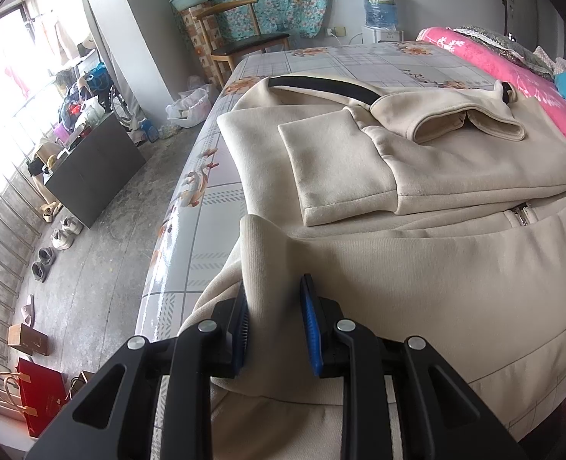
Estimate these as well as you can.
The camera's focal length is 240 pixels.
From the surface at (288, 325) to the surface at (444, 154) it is 17.8 centimetres.
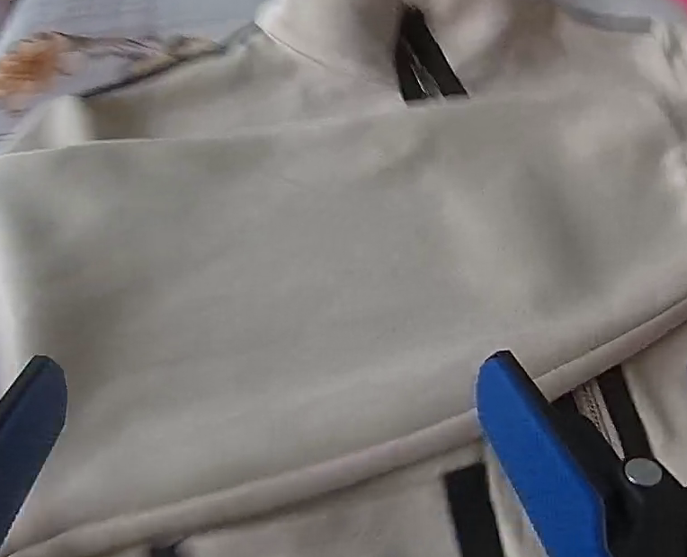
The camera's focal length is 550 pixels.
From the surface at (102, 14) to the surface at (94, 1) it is 2.7 centimetres.
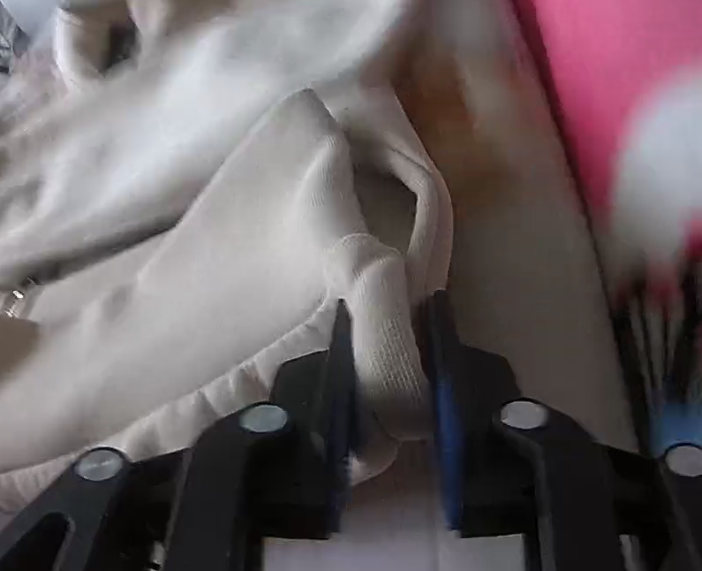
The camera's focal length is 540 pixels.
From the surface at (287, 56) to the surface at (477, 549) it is 24.7 centimetres.
